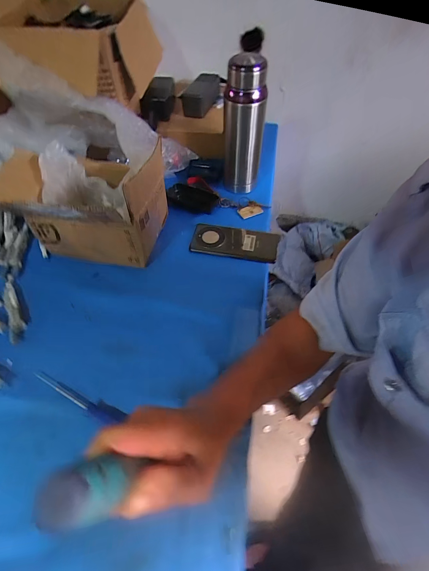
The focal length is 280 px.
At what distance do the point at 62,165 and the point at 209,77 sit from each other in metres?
0.43

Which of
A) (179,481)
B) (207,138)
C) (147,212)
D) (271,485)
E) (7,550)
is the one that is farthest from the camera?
(271,485)

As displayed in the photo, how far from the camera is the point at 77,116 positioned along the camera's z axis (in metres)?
0.56

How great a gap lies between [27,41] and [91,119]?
0.14 metres

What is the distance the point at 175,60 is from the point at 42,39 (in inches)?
10.02

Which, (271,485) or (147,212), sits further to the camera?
(271,485)

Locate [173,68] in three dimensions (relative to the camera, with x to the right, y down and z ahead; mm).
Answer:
(-93, -497, 651)

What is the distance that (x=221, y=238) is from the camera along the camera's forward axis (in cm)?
54.2

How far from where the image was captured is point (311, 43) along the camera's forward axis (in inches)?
26.95

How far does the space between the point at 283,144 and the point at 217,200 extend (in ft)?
1.32

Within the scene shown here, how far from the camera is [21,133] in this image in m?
0.58

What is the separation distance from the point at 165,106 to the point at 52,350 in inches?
22.53

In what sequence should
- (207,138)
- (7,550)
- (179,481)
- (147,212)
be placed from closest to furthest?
1. (179,481)
2. (7,550)
3. (147,212)
4. (207,138)

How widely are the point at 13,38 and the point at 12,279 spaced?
0.42 metres

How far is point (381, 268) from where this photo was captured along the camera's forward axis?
0.836 ft

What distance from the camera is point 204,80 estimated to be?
0.69 m

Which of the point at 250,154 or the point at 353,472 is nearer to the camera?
the point at 353,472

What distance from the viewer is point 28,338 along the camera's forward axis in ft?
1.45

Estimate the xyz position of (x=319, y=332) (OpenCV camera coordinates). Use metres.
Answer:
(0.130, 0.059, 0.351)

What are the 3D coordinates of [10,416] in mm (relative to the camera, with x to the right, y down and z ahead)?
(-274, 177, 383)

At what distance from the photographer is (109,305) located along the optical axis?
482 mm

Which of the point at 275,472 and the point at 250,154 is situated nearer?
the point at 250,154

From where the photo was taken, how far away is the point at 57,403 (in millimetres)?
384
